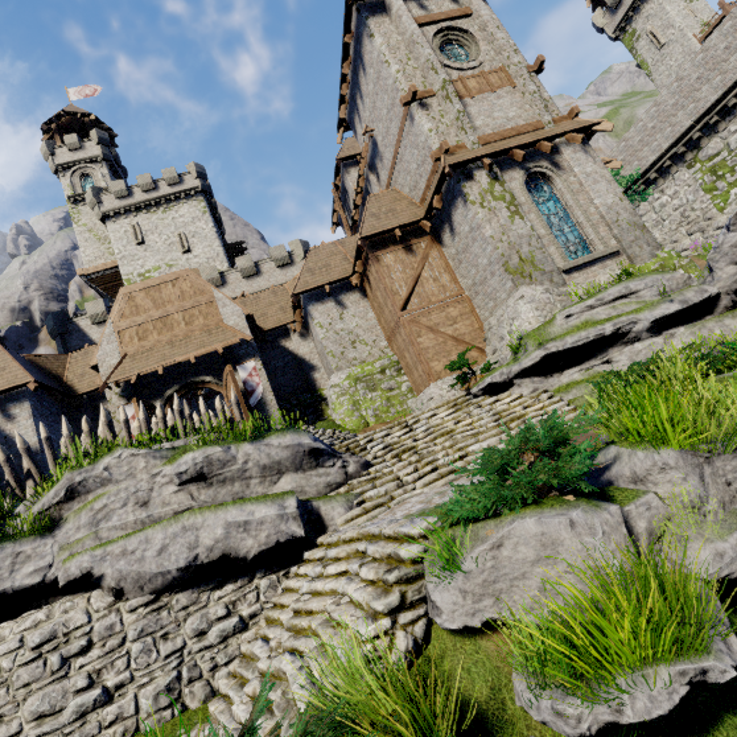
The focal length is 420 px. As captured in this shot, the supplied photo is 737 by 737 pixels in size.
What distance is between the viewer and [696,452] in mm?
4884

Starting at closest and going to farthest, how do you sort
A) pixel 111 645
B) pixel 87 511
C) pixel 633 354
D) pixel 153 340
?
pixel 111 645 → pixel 87 511 → pixel 633 354 → pixel 153 340

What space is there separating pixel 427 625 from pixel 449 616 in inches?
31.2

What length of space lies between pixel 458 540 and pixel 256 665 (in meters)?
4.76

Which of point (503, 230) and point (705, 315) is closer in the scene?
point (705, 315)

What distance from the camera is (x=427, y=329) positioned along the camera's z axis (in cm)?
1670

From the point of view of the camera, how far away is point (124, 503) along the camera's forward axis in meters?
9.23

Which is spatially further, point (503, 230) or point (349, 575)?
point (503, 230)

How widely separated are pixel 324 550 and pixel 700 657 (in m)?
6.44

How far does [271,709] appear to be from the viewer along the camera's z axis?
6.07 m

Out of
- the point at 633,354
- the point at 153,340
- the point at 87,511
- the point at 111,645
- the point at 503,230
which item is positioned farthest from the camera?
the point at 153,340

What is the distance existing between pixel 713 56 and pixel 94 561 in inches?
1229

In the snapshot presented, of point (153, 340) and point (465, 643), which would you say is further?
point (153, 340)

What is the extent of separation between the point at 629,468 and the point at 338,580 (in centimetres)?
478

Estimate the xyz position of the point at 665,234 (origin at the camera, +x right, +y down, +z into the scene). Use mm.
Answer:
(17996, -8170, 25843)

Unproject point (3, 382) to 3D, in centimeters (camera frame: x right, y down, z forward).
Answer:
(-1486, 55, 1692)

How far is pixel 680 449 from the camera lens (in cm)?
492

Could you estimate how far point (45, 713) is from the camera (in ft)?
24.5

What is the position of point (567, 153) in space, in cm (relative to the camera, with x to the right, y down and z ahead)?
(753, -816, 1600)

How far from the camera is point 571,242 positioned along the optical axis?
15.5 m

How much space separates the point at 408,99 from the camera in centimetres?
1620

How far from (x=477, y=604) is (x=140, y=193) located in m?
48.9

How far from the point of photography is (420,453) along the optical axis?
38.1 feet
